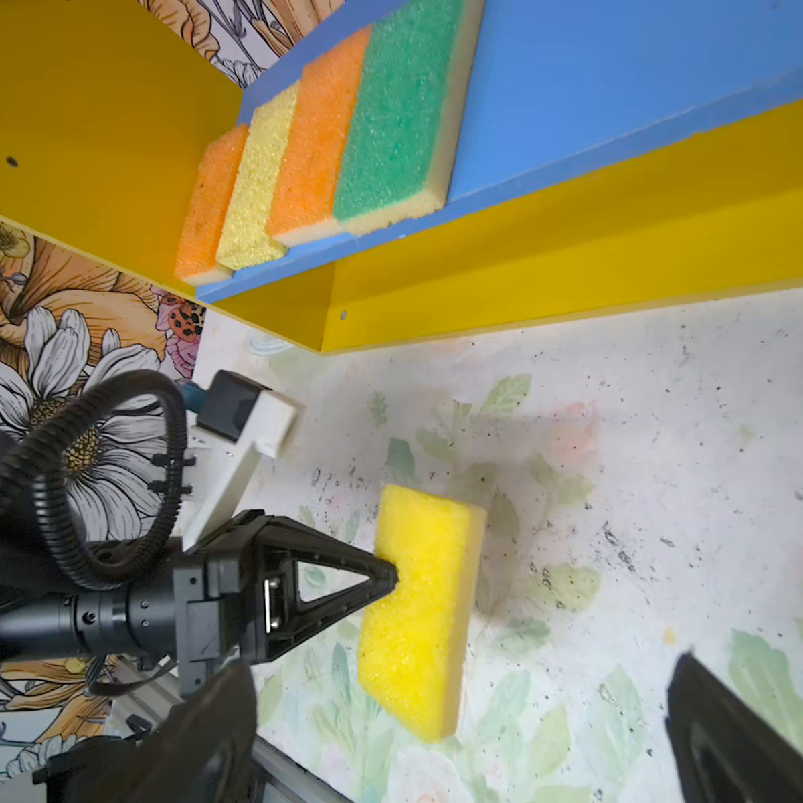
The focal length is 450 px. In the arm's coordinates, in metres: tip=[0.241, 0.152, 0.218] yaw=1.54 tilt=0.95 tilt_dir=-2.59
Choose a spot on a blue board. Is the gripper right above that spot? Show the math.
Blue board: at (600, 79)
Spot straight below the gripper: (679, 606)
Error right in the picture ~ 0.027 m (measured parallel to the ground, though from here the point appears left of the landing spot)
Error up in the picture ~ 0.199 m
Picture right, in the arm's axes = (cos(yaw), sin(yaw)) = (cos(1.54), sin(1.54)) = (0.031, 1.000)
Picture up, in the arm's axes = (-sin(yaw), cos(yaw)) = (-1.000, 0.031)
Move = error right * picture right + error up * picture up = 0.027 * (0.031, 1.000) + 0.199 * (-1.000, 0.031) = (-0.198, 0.033) m
Target = tip + move = (0.241, 0.152) + (-0.198, 0.033) = (0.043, 0.185) m
Distance to move = sqrt((-0.198)**2 + 0.033**2) = 0.201 m
Lined up (within 0.02 m)? 0.201 >= 0.02, so no
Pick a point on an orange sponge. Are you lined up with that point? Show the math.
Orange sponge: at (301, 221)
Spot straight below the gripper: (679, 606)
Error right in the picture ~ -0.150 m
Error up in the picture ~ 0.209 m
Picture right, in the arm's axes = (cos(yaw), sin(yaw)) = (cos(1.54), sin(1.54)) = (0.031, 1.000)
Picture up, in the arm's axes = (-sin(yaw), cos(yaw)) = (-1.000, 0.031)
Move = error right * picture right + error up * picture up = -0.150 * (0.031, 1.000) + 0.209 * (-1.000, 0.031) = (-0.214, -0.144) m
Target = tip + move = (0.241, 0.152) + (-0.214, -0.144) = (0.027, 0.008) m
Distance to move = sqrt((-0.214)**2 + (-0.144)**2) = 0.258 m
Lined up (within 0.02 m)? 0.258 >= 0.02, so no
